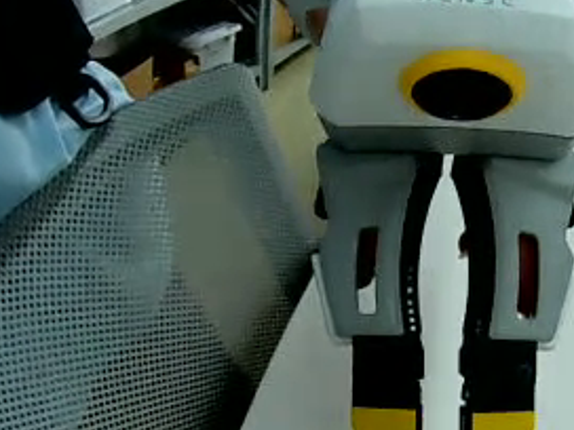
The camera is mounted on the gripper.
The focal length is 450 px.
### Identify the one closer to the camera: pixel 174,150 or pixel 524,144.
Pixel 524,144.

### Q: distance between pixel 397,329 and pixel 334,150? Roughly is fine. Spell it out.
Six centimetres.

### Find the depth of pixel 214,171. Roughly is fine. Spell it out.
Twenty-nine centimetres.

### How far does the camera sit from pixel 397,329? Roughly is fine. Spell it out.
Twelve centimetres.

